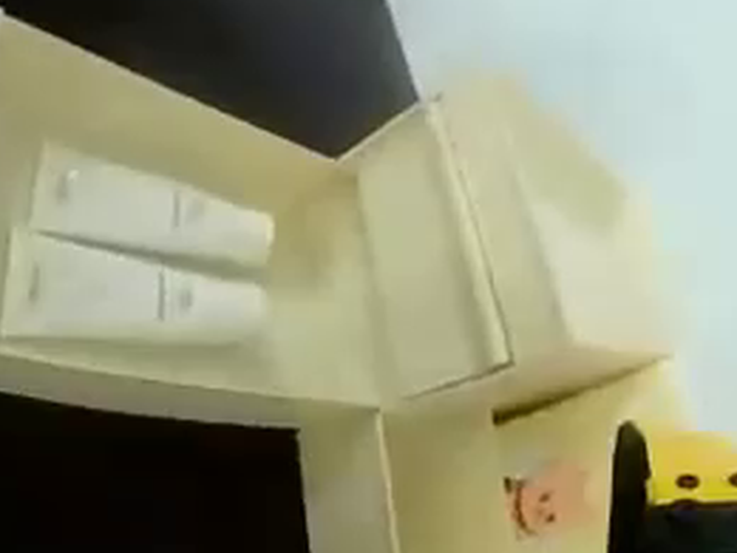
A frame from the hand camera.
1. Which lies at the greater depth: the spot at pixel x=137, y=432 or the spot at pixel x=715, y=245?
spot at pixel x=715, y=245
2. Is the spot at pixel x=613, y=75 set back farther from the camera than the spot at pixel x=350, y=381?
yep
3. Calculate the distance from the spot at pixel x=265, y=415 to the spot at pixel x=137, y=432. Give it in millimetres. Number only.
56
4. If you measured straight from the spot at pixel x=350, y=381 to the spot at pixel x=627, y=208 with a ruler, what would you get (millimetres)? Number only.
256
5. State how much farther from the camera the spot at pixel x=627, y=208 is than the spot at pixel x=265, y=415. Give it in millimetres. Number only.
154
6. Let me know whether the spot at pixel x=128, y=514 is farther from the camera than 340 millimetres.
nope
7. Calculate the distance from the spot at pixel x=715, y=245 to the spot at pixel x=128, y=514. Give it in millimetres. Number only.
375
